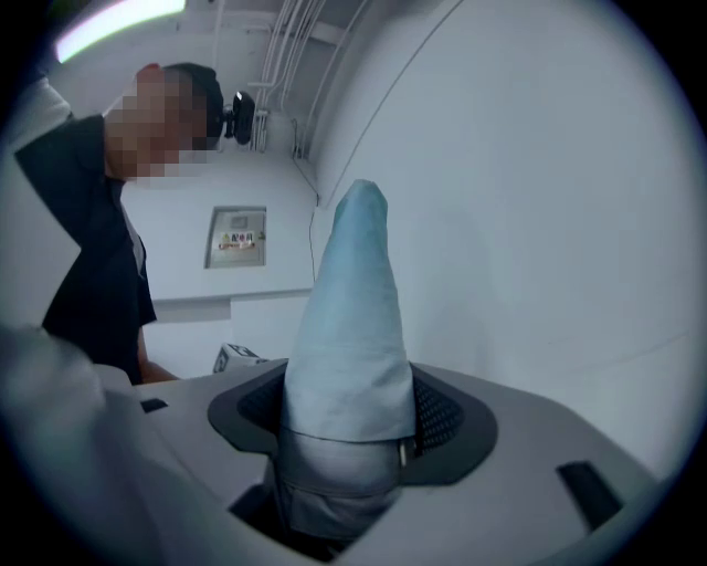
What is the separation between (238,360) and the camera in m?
0.238

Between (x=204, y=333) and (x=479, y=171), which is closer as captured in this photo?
(x=479, y=171)

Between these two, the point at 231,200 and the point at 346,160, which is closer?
the point at 346,160

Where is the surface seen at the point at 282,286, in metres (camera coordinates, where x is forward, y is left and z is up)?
(1.152, 0.524, -0.052)

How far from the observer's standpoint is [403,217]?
593 millimetres

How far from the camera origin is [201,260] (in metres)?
0.951

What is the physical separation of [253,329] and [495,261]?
1.317 metres

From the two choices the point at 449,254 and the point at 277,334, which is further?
the point at 277,334

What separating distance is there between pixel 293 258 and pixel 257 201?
62.3 cm

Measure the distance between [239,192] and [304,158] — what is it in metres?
0.846

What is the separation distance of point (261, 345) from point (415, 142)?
55.09 inches

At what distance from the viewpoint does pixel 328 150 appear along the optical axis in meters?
1.209

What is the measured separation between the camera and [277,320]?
1.120m

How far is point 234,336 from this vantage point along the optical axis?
3.191 ft

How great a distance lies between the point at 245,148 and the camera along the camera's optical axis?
4.258 ft

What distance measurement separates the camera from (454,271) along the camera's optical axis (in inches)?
17.22

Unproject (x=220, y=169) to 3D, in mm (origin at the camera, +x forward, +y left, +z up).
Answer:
(1167, 1285, 1055)
